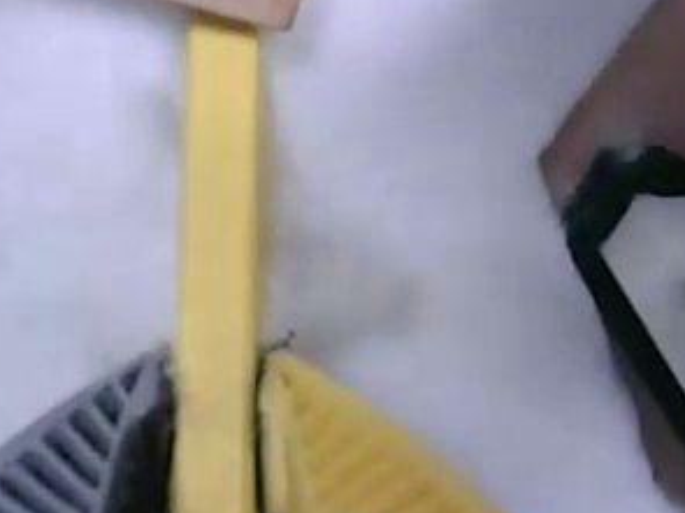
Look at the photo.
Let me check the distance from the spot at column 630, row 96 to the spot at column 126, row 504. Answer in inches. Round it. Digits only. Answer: 3
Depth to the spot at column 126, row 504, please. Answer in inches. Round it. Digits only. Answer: 4
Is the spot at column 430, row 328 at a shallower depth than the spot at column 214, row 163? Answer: no
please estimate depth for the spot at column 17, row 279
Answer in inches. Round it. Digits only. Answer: 5
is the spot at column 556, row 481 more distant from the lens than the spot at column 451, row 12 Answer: yes
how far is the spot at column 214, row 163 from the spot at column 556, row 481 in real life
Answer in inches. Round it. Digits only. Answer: 3
